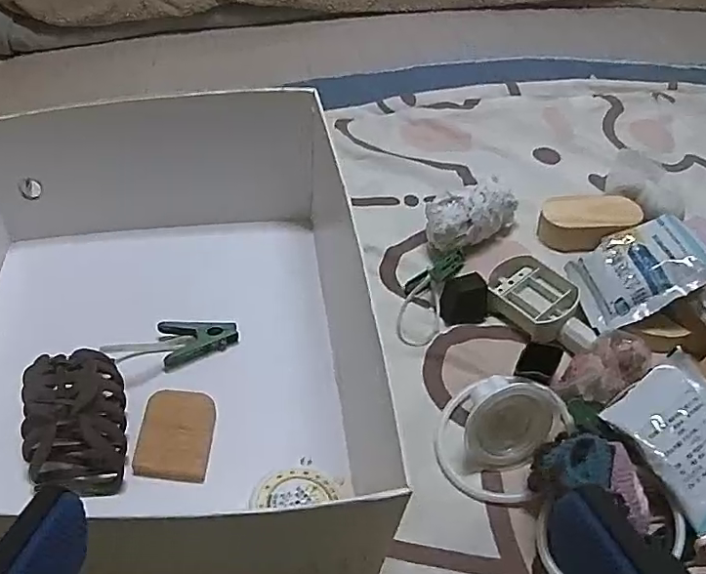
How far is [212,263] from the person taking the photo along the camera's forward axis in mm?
433

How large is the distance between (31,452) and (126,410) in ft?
0.221

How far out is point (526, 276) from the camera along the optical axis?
15.60 inches

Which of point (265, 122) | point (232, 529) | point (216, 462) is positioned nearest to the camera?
point (232, 529)

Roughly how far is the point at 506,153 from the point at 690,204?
0.175m

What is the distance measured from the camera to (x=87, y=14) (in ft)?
2.435

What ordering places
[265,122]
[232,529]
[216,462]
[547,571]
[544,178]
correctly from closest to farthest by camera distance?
[232,529]
[547,571]
[216,462]
[265,122]
[544,178]

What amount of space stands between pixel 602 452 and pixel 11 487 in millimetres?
327

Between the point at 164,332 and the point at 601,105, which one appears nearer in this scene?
the point at 164,332

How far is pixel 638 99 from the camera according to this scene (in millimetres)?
553

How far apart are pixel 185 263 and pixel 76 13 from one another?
565 mm

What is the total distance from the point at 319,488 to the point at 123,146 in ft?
0.917

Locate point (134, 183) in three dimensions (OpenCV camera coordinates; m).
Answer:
(-0.165, -0.081, 0.428)

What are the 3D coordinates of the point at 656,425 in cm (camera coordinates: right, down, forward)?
(16.6, 7.2, 28.8)

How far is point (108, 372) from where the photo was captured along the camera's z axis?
328mm

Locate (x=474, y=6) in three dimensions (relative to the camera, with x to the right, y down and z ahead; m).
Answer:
(0.186, -0.425, 0.821)

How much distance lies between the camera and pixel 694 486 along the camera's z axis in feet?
0.861

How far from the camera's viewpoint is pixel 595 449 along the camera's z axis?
28.2cm

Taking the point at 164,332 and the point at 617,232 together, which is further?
the point at 617,232

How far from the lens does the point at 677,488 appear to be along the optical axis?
10.42 inches

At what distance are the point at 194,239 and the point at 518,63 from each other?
0.426 m

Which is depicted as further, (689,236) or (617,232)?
(617,232)

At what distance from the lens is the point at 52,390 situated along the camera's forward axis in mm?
288
